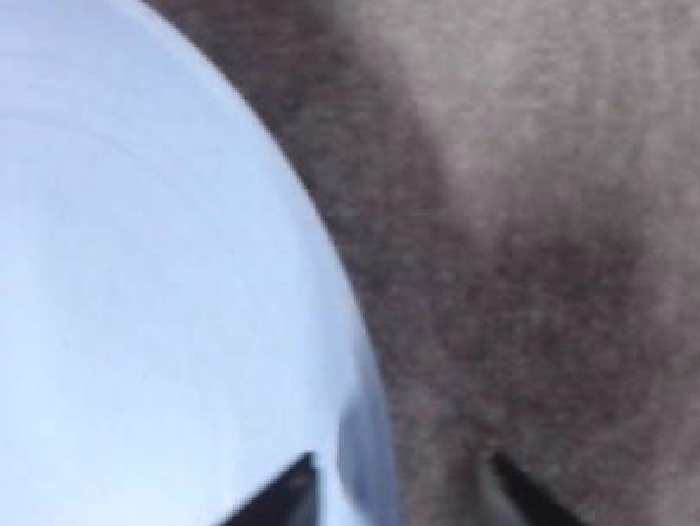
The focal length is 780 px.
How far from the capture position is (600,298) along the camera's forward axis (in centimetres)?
12.3

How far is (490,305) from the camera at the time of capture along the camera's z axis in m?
0.131

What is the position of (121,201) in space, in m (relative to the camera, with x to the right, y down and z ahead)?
(-0.042, -0.011, 0.147)

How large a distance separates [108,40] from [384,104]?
0.050 metres

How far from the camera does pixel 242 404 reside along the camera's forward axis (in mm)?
142

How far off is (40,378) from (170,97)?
0.199 feet

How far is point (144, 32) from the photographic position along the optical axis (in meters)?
0.143

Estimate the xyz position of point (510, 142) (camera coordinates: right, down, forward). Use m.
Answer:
(0.026, -0.020, 0.128)

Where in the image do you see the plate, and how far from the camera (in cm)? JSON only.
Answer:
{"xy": [44, 255], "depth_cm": 15.4}

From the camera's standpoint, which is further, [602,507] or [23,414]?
[23,414]

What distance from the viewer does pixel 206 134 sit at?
0.141m

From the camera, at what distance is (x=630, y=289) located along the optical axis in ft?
0.396

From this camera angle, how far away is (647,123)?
0.391ft

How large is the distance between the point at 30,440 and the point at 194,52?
82mm

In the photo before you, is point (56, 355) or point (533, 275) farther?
point (56, 355)

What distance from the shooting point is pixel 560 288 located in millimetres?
125

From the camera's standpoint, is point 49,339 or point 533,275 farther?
point 49,339

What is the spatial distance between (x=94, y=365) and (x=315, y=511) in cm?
5.9
